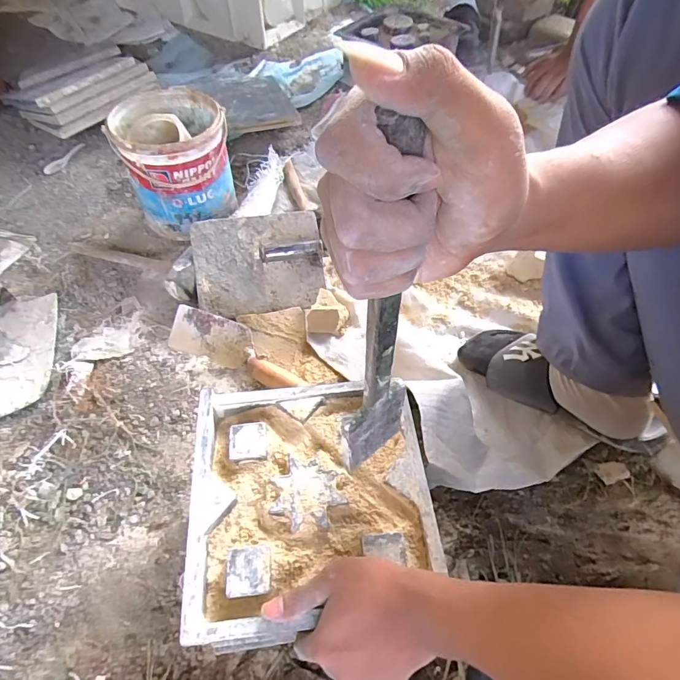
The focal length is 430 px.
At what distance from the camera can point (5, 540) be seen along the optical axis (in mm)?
517

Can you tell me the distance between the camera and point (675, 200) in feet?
0.883

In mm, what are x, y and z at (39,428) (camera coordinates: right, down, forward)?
(-413, 122, 596)

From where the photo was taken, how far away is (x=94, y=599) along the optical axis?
48.6cm

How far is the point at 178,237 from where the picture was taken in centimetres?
79.6

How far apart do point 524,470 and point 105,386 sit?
23.18 inches

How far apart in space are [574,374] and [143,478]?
1.817ft

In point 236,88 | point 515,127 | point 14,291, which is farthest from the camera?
point 236,88

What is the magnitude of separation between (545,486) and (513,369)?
0.501ft

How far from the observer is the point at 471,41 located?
3.711ft

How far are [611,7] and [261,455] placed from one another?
562 mm

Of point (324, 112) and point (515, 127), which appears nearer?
point (515, 127)

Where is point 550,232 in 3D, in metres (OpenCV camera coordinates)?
(0.123, -0.063, 0.254)

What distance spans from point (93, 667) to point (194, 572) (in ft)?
0.660

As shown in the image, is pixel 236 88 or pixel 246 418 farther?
pixel 236 88

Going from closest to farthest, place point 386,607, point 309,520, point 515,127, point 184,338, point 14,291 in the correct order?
point 515,127, point 386,607, point 309,520, point 184,338, point 14,291

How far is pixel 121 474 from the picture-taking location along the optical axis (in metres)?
0.561

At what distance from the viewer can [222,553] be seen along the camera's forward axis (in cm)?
40.5

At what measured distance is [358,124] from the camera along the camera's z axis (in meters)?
0.145

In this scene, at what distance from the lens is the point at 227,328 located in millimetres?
637

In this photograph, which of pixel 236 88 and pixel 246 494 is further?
pixel 236 88

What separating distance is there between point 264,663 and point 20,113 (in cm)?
122.6

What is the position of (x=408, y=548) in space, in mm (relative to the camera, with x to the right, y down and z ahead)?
(63, 193, 401)
